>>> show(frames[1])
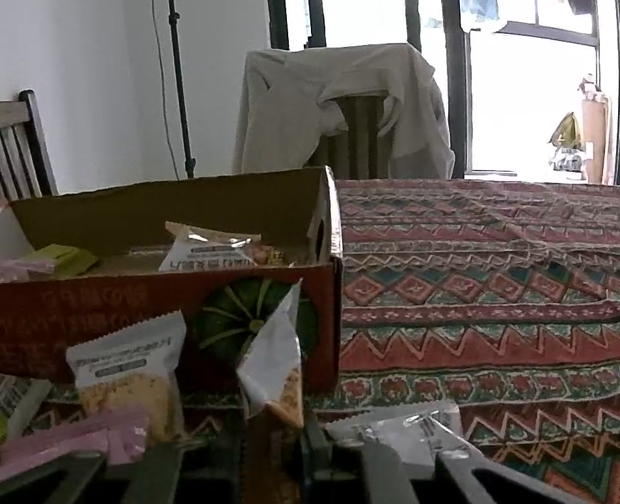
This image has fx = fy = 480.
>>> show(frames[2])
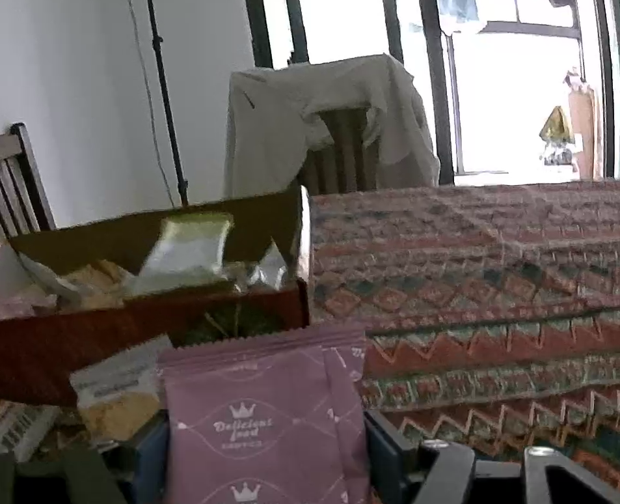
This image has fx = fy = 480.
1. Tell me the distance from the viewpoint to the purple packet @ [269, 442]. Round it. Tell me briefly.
0.1 meters from the camera.
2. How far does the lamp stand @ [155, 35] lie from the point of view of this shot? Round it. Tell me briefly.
Its depth is about 1.6 meters.
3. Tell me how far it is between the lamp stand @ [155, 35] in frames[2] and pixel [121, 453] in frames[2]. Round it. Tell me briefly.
Estimated: 1.8 meters.
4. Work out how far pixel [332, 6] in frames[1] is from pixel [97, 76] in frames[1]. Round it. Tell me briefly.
Looks like 1.0 meters.
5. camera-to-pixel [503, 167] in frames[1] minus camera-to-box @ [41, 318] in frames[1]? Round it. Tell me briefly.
Pixel [503, 167] in frames[1] sits 3.3 meters further back.
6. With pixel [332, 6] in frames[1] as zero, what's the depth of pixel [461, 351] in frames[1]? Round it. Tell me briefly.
-1.6 meters, approximately.
